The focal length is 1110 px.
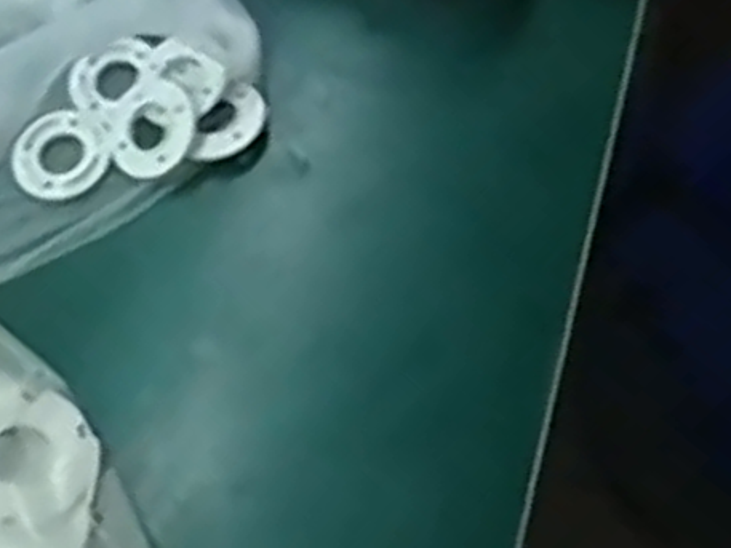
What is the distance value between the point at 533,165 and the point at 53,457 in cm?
23.7

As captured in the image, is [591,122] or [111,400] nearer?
[111,400]

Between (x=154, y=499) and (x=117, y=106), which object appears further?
(x=117, y=106)

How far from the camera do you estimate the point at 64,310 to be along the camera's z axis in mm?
459

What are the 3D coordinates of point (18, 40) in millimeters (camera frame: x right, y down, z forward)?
(-158, -106, 495)

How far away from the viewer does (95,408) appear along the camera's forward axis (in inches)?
17.44

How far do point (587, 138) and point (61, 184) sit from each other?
235 mm

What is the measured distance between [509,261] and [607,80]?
10.2 cm

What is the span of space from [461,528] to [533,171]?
0.158 metres

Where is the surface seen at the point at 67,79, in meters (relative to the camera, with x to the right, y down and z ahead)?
(-0.138, -0.091, 0.507)

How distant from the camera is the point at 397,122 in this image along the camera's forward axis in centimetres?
50.0

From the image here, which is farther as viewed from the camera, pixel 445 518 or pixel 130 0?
pixel 130 0

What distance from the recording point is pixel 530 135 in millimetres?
498

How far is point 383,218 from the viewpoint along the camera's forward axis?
0.482 metres

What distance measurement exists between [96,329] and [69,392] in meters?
0.028

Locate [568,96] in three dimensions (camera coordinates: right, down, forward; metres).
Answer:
(0.092, -0.081, 0.501)

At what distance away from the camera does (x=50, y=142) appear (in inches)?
19.58

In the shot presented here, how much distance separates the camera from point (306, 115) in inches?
19.59

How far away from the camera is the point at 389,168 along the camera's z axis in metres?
0.491

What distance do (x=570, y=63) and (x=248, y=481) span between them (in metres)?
0.236

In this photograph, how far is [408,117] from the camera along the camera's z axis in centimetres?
50.0
